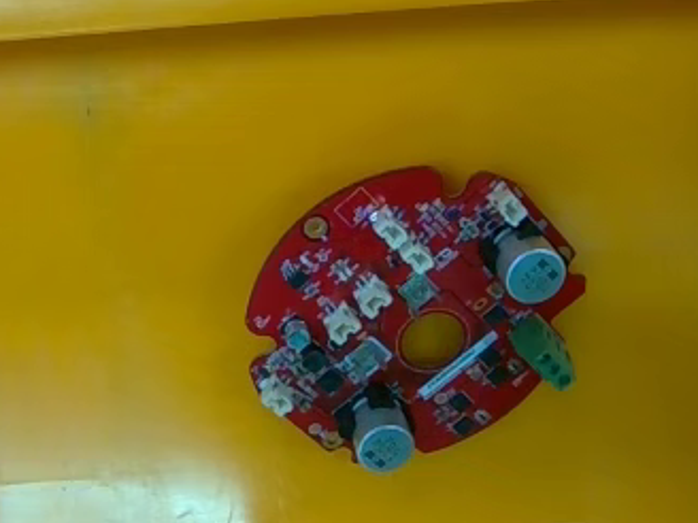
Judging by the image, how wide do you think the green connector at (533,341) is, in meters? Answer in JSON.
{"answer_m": 0.011}
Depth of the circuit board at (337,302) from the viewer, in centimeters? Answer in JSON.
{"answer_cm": 22.6}
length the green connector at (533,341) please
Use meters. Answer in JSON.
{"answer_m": 0.022}
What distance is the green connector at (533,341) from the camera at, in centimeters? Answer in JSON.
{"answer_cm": 23.1}
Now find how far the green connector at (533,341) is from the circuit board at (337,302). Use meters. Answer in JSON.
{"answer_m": 0.056}
